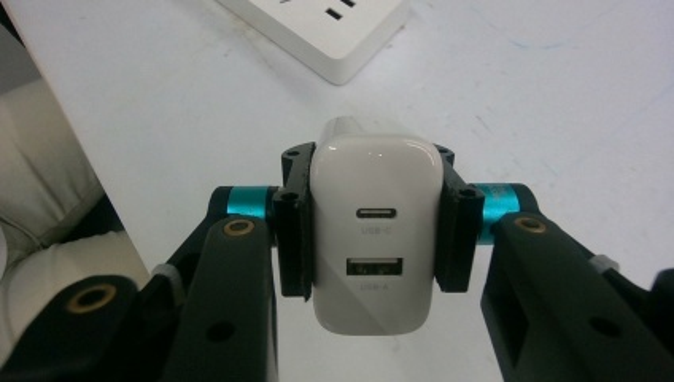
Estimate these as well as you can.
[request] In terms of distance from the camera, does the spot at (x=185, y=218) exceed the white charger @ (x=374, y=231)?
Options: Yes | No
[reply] Yes
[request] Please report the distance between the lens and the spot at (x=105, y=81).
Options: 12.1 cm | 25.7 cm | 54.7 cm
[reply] 25.7 cm
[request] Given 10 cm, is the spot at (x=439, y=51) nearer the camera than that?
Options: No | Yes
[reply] No
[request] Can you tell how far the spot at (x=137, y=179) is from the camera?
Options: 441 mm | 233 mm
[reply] 233 mm
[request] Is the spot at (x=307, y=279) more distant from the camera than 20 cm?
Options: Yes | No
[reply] No
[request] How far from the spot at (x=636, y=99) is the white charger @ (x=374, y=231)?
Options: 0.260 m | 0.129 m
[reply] 0.260 m
